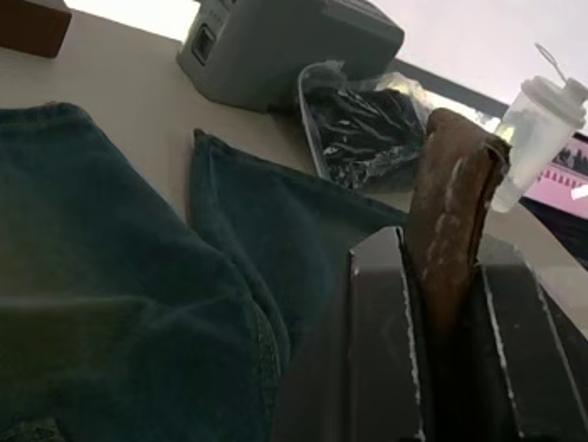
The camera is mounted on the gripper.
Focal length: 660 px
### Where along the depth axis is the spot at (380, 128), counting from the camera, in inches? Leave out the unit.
22.3

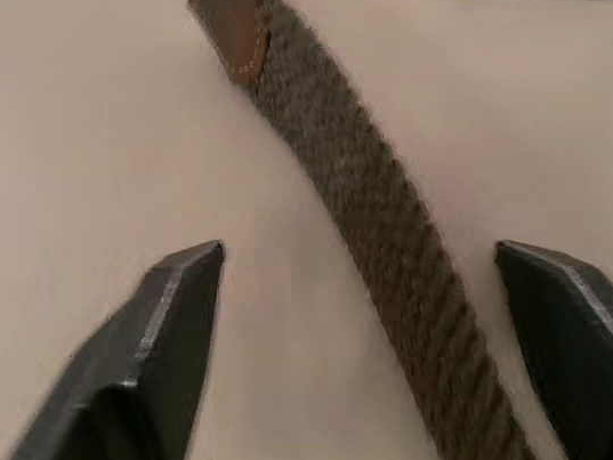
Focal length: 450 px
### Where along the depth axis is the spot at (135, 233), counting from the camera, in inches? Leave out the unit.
4.7

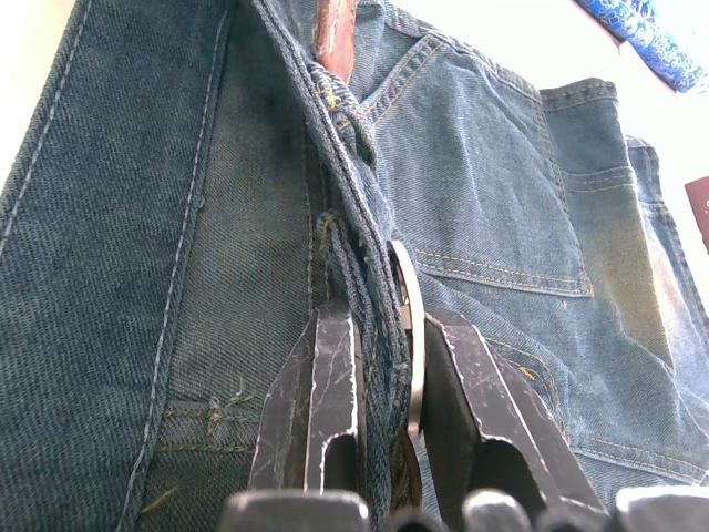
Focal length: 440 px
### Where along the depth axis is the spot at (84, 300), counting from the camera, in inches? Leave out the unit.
3.7

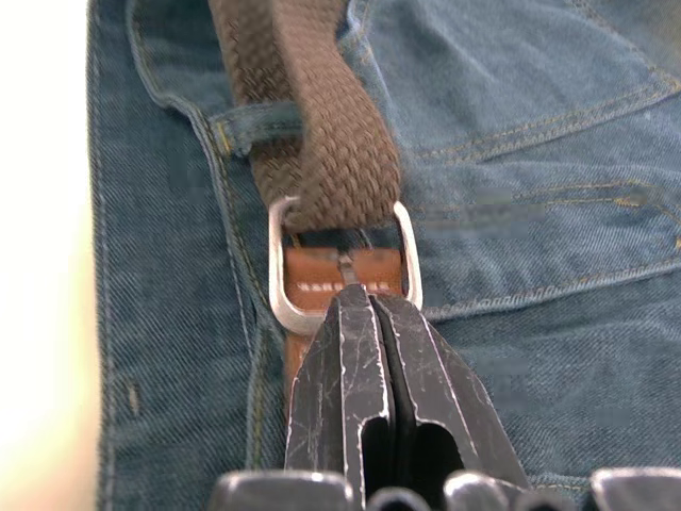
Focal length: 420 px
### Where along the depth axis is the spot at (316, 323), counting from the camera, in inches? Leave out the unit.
4.0

